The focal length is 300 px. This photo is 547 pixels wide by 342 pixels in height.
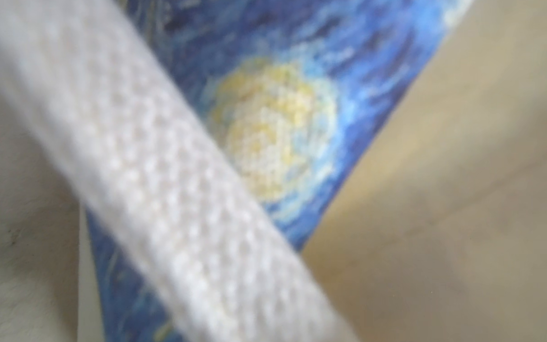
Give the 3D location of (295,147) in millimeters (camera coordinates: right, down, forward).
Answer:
(4, -4, 55)

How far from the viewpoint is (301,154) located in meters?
0.06

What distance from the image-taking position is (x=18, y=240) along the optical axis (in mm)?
124

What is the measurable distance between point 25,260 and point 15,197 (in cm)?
2.7

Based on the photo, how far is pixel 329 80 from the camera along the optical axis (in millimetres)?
52

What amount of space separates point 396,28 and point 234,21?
0.03 metres

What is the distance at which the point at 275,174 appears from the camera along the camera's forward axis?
2.22 inches

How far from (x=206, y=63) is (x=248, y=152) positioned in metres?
0.02

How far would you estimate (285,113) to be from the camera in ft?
0.17

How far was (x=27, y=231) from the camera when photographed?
0.13 m

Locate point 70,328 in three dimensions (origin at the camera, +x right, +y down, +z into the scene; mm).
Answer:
(-95, 68, 132)

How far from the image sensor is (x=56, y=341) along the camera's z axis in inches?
5.04

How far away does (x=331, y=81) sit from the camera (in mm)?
52

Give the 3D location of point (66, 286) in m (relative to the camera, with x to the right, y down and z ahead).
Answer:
(-0.098, 0.051, 0.134)

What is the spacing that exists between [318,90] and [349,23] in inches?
0.42

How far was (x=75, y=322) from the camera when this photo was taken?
0.13 m
